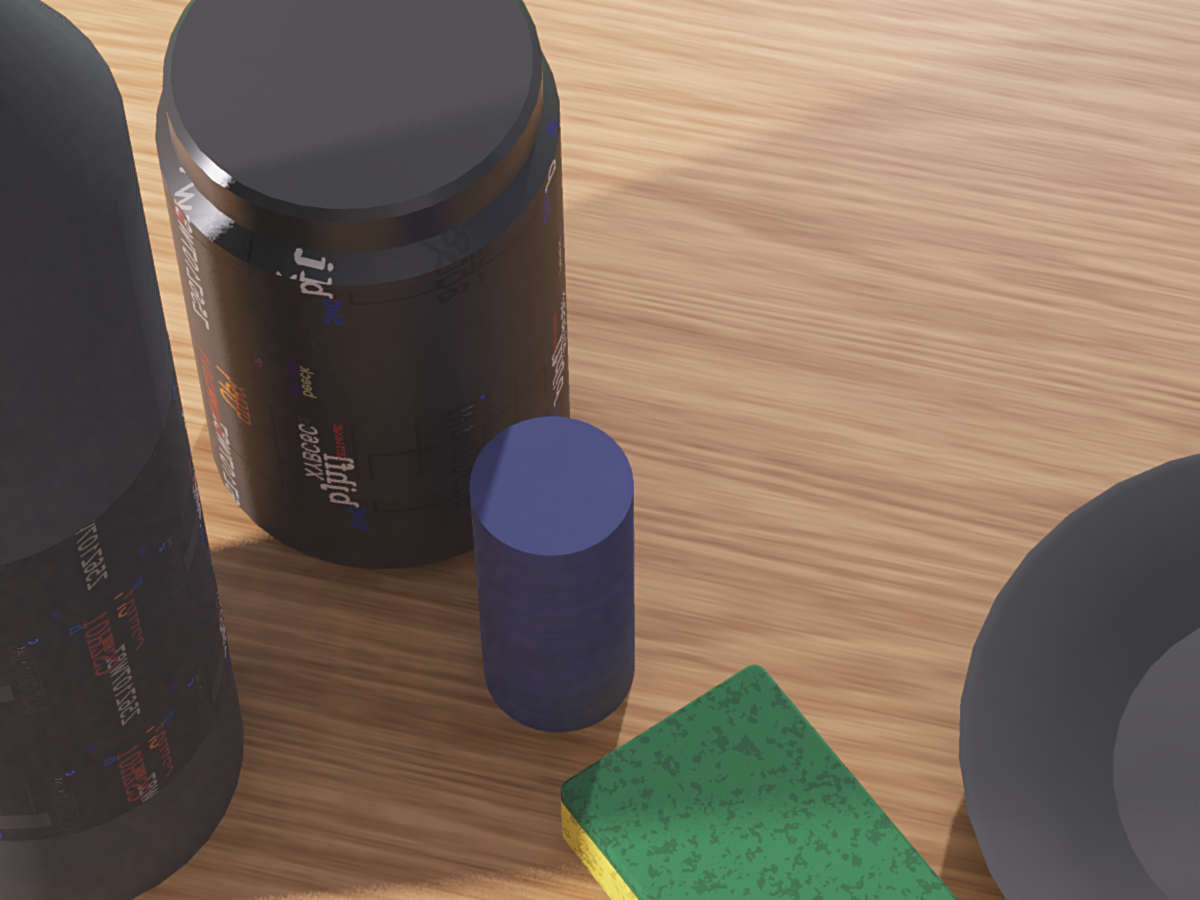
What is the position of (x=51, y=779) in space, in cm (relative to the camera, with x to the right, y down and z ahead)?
(-11.8, 7.1, 80.0)

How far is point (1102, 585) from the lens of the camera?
885mm

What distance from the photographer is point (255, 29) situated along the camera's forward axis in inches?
31.90

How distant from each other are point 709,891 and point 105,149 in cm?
24.5

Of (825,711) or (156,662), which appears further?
(825,711)

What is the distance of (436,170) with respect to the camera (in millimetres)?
789

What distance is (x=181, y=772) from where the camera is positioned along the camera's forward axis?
2.729 ft

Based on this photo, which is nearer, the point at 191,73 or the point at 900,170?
the point at 191,73

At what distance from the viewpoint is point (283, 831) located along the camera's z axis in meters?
0.87

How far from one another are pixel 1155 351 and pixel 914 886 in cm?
17.7

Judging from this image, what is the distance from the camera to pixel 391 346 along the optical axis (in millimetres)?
818

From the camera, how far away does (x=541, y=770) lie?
875 mm

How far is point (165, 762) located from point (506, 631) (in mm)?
84

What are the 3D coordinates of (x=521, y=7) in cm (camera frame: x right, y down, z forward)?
(-1.7, -9.7, 81.3)

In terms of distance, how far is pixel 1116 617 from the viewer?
884 millimetres

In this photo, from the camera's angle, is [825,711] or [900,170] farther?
[900,170]

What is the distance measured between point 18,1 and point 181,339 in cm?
27.9

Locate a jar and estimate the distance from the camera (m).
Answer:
(365,257), 0.796 m
